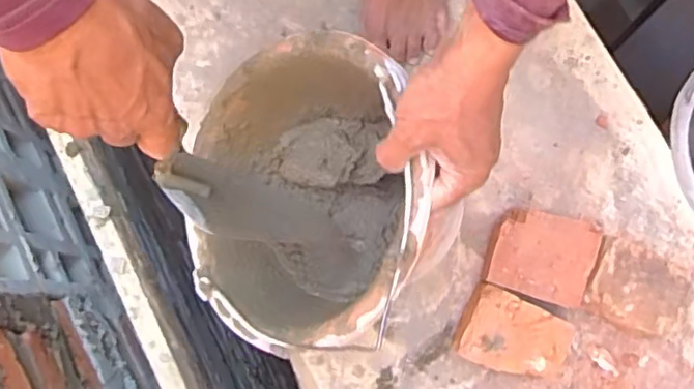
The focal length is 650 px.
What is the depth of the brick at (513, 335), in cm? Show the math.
Edge pixels: (461, 315), (566, 358)
True size ≈ 11.8 cm
Apparent size = √((566 - 461)² + (358 - 315)²) = 113 px
Distance = focal length · true size / apparent size = 650 · 11.8 / 113 = 67.9 cm
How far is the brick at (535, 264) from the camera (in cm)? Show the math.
Edge pixels: (491, 237), (594, 267)
True size ≈ 11.4 cm
Apparent size = √((594 - 491)² + (267 - 237)²) = 107 px
Distance = focal length · true size / apparent size = 650 · 11.4 / 107 = 69.3 cm
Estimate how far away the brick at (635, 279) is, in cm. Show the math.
Edge pixels: (592, 272), (683, 304)
True size ≈ 10.2 cm
Apparent size = √((683 - 592)² + (304 - 272)²) = 96 px
Distance = focal length · true size / apparent size = 650 · 10.2 / 96 = 69.1 cm
